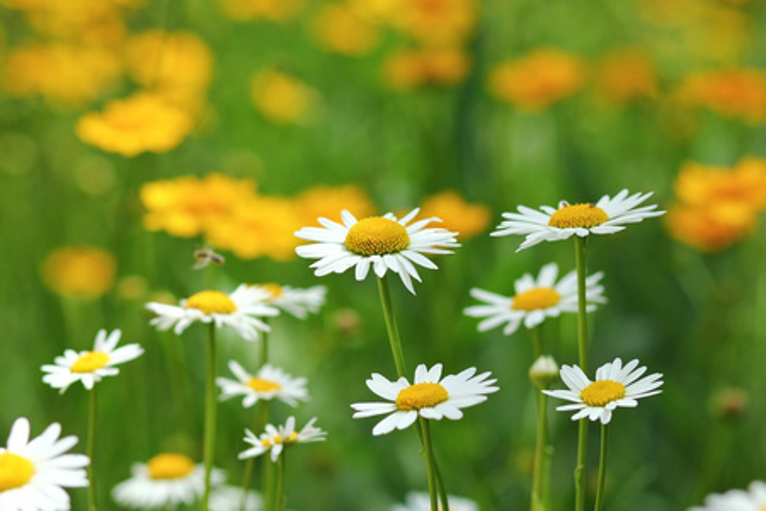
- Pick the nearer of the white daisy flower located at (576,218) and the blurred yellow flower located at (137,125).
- the white daisy flower
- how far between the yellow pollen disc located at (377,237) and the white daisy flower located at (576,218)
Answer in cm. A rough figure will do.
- 6 cm
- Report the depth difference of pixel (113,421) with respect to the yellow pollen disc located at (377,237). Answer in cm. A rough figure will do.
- 32 cm
